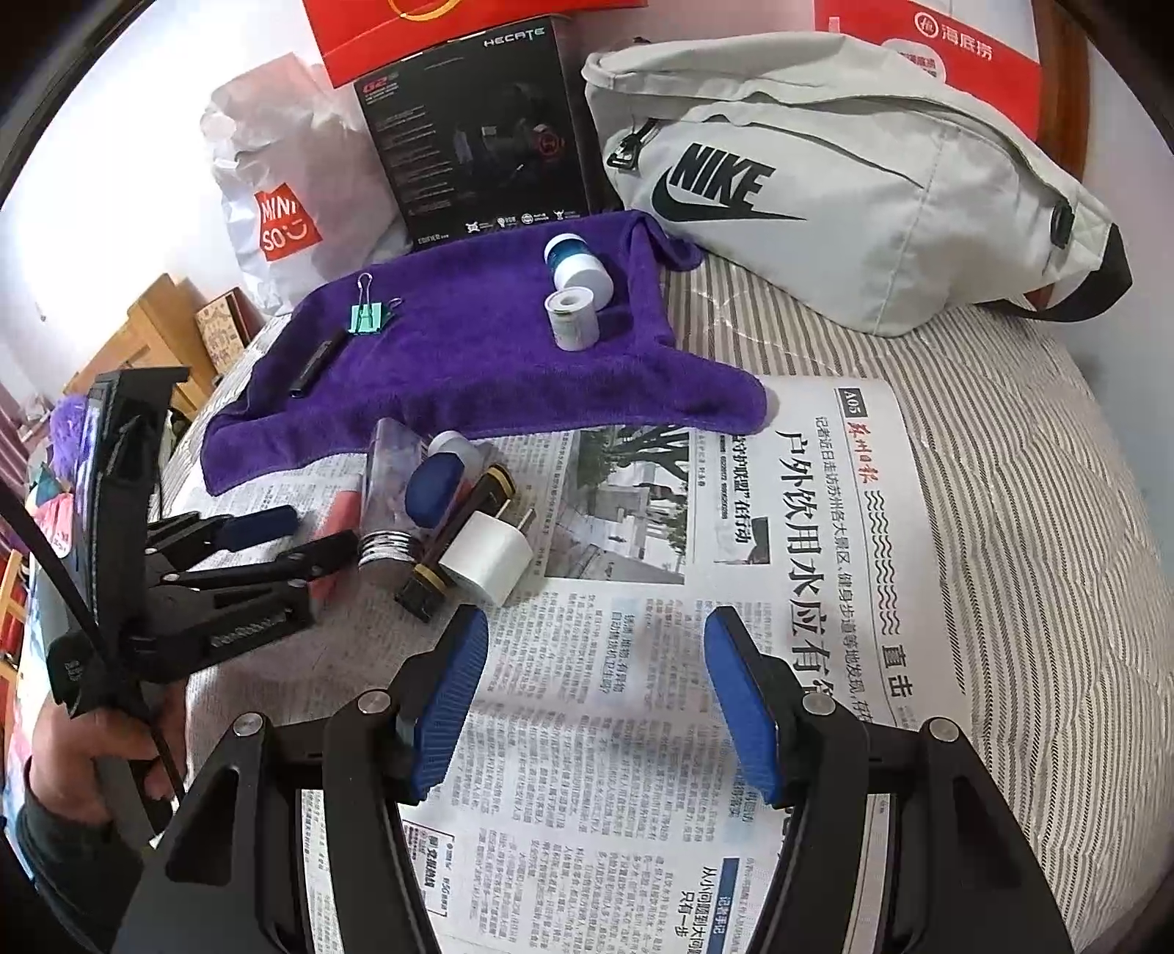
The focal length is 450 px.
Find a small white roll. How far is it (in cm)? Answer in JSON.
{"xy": [572, 306], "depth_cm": 24.6}
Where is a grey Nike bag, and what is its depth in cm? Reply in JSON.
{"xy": [817, 160], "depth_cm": 18.9}
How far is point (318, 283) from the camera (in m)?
0.40
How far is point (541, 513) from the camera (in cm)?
21.0
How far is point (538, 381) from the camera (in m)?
0.21
